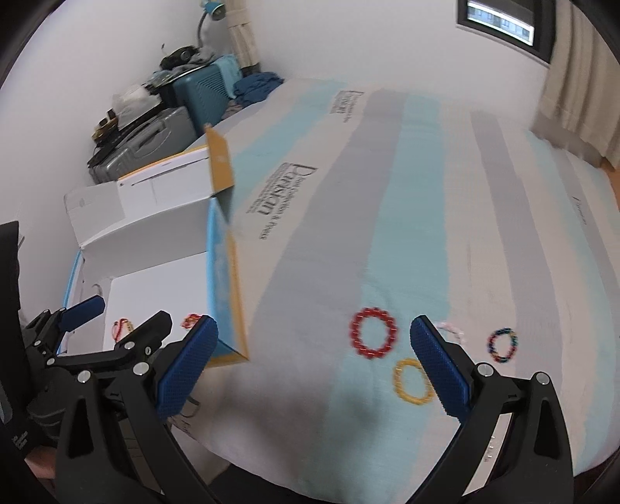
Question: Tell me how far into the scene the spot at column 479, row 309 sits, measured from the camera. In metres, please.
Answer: The distance from the camera to the spot at column 479, row 309 is 0.327 metres.

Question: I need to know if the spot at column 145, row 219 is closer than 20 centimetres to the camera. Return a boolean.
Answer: false

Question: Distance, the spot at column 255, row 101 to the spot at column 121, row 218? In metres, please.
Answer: The distance of the spot at column 255, row 101 from the spot at column 121, row 218 is about 0.793 metres.

